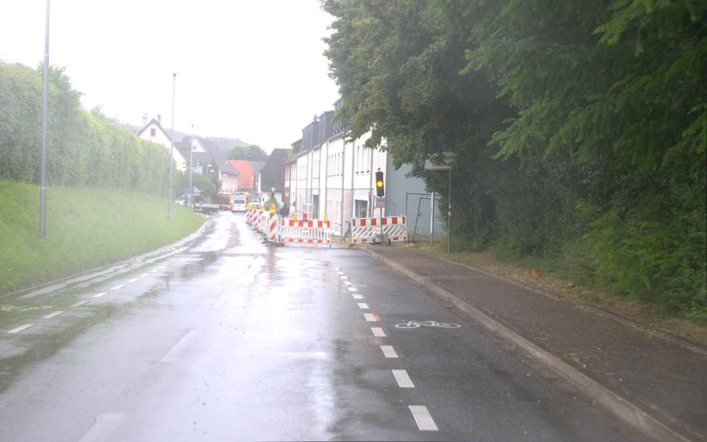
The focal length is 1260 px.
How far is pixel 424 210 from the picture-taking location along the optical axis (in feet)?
186

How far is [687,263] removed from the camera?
14.9m

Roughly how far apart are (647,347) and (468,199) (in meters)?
26.6

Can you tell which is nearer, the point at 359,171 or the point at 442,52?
the point at 442,52

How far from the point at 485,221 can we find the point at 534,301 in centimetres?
1957

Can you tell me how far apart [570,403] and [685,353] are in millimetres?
2723

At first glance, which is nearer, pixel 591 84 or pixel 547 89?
pixel 591 84

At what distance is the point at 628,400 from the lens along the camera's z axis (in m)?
9.22

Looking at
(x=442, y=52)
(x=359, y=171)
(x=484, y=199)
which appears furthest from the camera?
(x=359, y=171)

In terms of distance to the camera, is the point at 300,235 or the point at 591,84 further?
the point at 300,235

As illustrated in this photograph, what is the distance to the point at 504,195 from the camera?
100.0ft

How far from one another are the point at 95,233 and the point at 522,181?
474 inches

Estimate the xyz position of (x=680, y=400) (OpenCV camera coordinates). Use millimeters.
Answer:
(2372, 1316, 9097)

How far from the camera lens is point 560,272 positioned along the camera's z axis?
25.1m

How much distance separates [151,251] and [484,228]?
10.3 metres

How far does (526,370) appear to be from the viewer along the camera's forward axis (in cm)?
1149

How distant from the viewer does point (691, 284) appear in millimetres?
14766

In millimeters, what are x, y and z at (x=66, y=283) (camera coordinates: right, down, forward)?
(-5507, 1290, 24360)

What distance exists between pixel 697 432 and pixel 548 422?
4.07ft

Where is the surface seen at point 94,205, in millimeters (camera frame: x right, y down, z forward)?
(-8206, -356, 40279)

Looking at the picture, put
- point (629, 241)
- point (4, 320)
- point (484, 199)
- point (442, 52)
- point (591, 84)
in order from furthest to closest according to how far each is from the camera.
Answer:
point (484, 199), point (442, 52), point (4, 320), point (629, 241), point (591, 84)

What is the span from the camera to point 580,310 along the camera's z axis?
16.8 meters

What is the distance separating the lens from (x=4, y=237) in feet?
78.8
